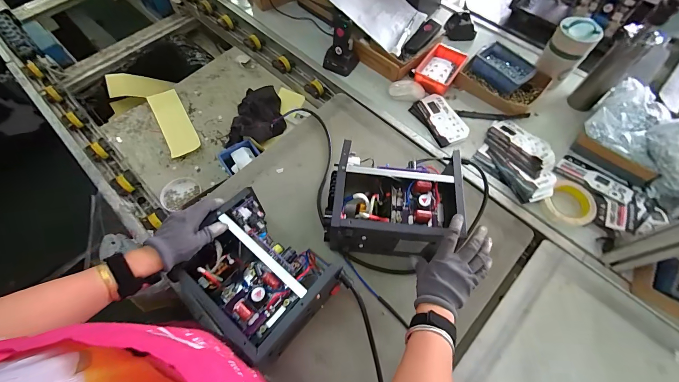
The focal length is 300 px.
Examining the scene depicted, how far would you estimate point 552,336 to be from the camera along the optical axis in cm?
56.4

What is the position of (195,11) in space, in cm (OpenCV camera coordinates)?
(-51.9, -64.5, 109.3)

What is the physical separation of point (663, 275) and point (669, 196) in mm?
215

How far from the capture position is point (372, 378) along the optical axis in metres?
0.539

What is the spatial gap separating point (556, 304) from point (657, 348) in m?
0.174

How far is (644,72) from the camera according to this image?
3.107 feet

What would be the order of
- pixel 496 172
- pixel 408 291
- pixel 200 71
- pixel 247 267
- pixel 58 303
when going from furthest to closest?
pixel 200 71, pixel 496 172, pixel 408 291, pixel 247 267, pixel 58 303

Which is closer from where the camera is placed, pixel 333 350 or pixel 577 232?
pixel 333 350

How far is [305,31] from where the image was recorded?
3.153 ft

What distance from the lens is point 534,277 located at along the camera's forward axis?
62.1cm

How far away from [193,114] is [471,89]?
81.3 centimetres

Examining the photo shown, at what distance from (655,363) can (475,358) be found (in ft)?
1.043

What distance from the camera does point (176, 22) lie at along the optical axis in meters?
1.131

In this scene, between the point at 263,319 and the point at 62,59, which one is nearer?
the point at 263,319

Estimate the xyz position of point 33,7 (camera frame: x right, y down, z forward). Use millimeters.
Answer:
(-1196, -716, 1185)

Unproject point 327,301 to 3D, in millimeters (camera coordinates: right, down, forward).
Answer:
(-23, 216, 594)

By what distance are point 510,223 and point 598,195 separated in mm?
205

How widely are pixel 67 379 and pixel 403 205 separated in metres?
0.481

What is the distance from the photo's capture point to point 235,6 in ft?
3.310

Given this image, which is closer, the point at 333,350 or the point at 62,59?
the point at 333,350

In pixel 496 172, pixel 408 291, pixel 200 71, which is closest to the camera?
pixel 408 291

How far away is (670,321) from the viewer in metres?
0.575

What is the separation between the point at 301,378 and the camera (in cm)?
54.8
